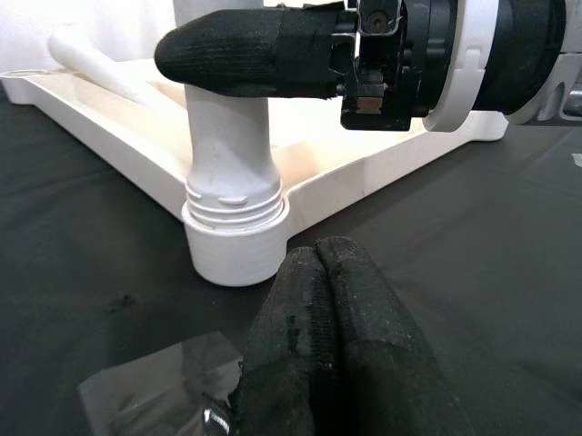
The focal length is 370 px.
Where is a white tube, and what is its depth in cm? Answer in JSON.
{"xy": [235, 213], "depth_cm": 17.6}
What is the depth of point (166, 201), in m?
0.250
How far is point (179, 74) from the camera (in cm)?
14.4
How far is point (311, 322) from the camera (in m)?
0.064
